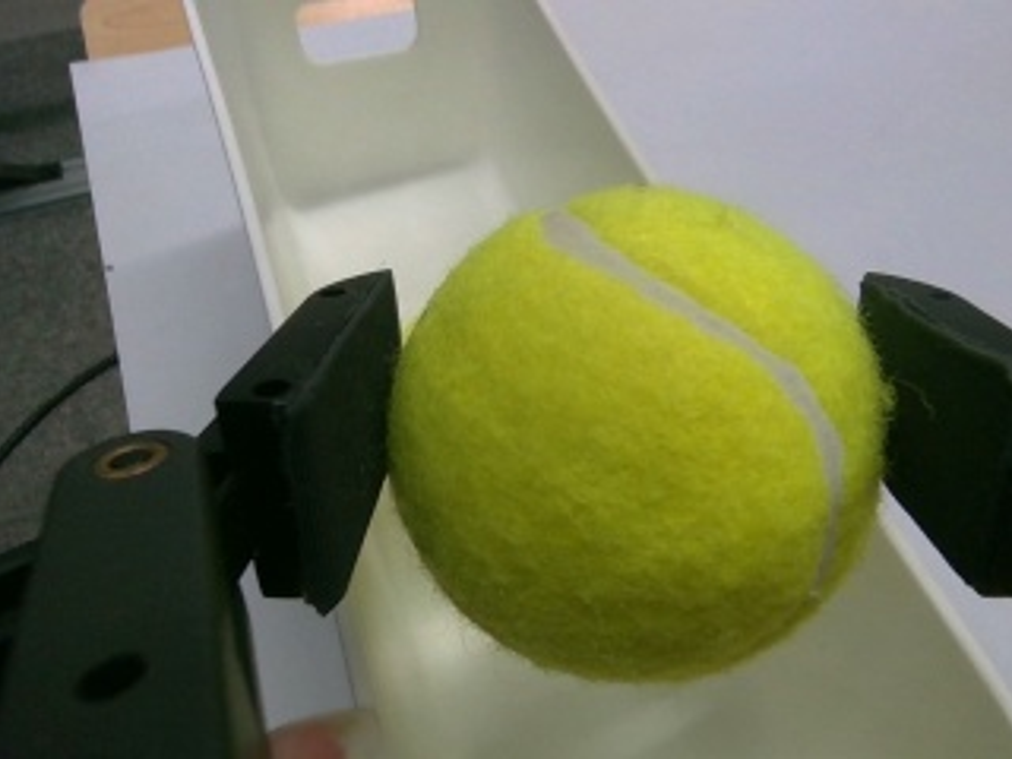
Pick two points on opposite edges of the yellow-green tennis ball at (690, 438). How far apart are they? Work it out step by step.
Real size ≈ 6.5 cm
Edges: (394, 414), (879, 454)
Size in pixels = √((879 - 394)² + (454 - 414)²) = 487 px
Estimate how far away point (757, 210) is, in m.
0.300
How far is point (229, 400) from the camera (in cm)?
7.3
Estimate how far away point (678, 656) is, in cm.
8.4
